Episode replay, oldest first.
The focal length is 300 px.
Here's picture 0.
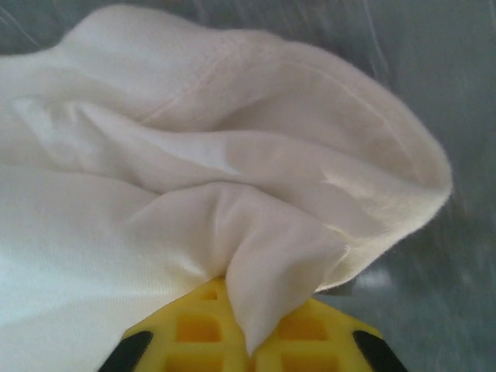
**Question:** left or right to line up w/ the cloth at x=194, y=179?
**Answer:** left

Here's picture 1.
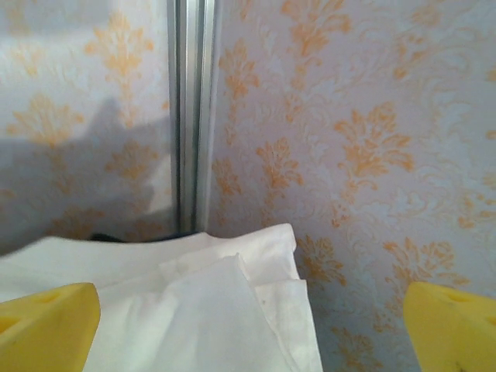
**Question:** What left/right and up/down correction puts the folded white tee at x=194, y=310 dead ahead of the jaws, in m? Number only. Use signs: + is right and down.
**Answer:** [-0.034, 0.071]

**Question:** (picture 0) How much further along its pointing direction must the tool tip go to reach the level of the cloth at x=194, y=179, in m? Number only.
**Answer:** 0.006

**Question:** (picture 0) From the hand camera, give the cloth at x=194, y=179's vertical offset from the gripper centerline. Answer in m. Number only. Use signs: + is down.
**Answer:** -0.037

